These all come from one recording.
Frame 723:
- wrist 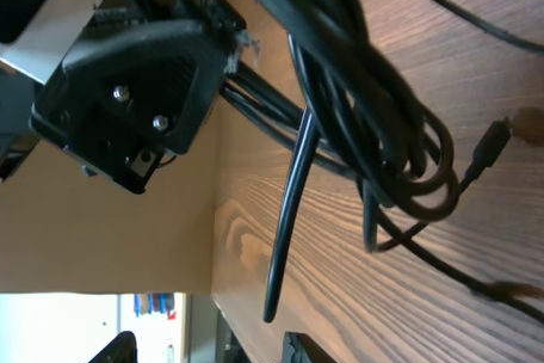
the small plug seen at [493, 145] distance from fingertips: 20.2 cm.
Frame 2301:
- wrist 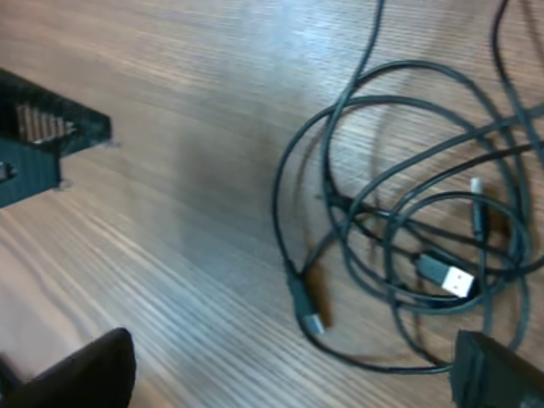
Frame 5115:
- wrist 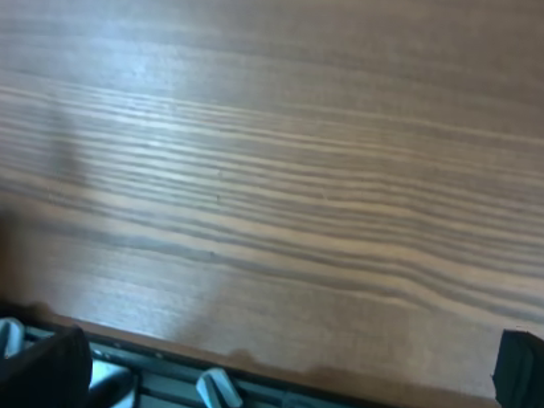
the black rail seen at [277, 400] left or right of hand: Left.
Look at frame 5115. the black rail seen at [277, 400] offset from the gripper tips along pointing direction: 17.3 cm.
